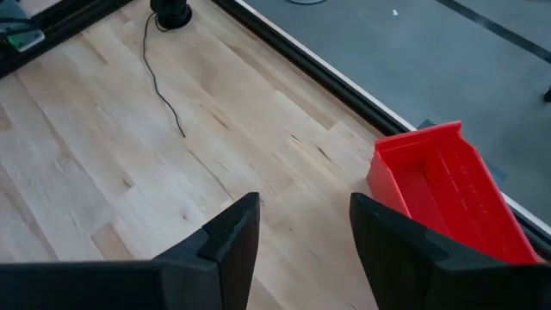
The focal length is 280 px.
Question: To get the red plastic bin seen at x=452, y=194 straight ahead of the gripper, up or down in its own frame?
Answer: Down

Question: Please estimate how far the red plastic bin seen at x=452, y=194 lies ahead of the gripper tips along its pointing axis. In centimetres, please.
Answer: Approximately 20.3 cm

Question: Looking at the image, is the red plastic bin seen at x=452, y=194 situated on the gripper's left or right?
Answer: Right

